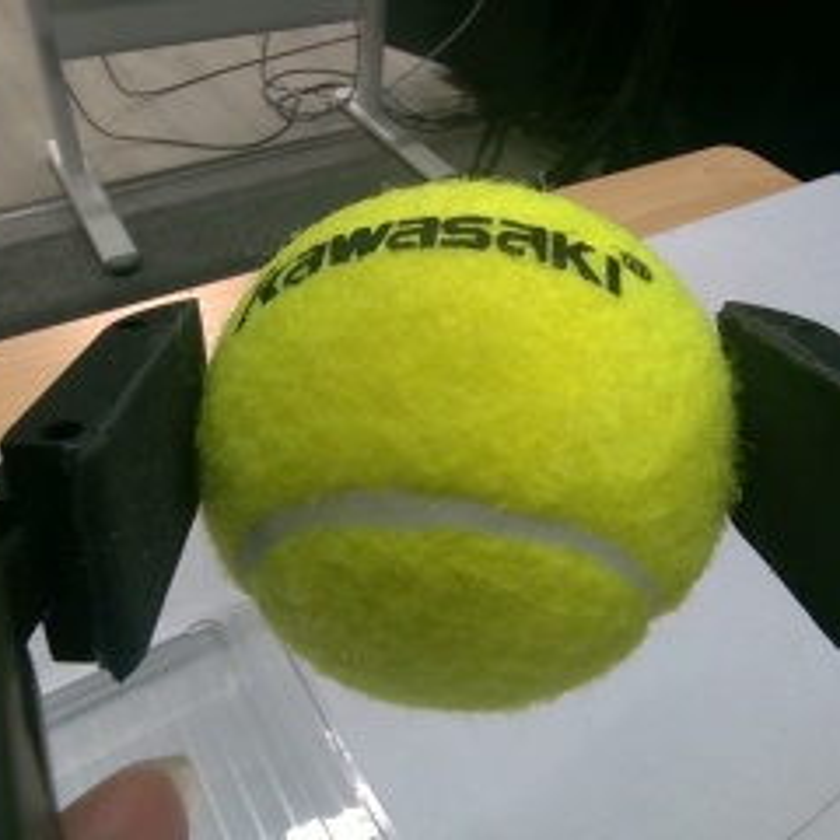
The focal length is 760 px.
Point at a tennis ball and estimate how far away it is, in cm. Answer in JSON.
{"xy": [467, 435], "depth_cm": 8.0}
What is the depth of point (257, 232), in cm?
168.9
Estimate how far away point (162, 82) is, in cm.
215.9
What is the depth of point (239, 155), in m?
1.92
